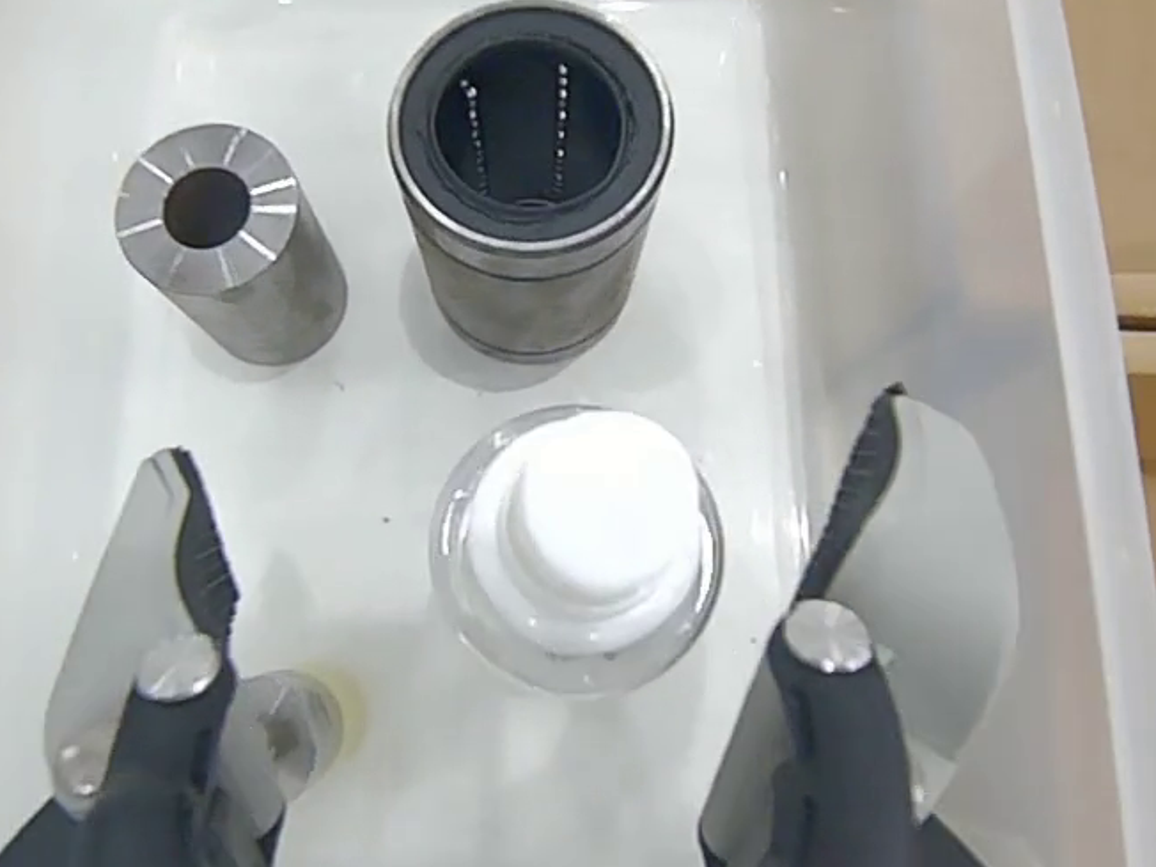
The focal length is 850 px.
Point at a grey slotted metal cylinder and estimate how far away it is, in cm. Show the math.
Pixel: (211, 217)
Endpoints: (147, 150), (332, 334)
Span in the image = √((332 − 147)² + (334 − 150)²) = 261 px
Real span ≈ 5.7 cm
Distance = focal length × real span / span in the image = 850 × 5.7 / 261 = 18.6 cm
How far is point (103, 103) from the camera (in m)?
0.229
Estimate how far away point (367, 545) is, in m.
0.208
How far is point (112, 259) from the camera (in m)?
0.221
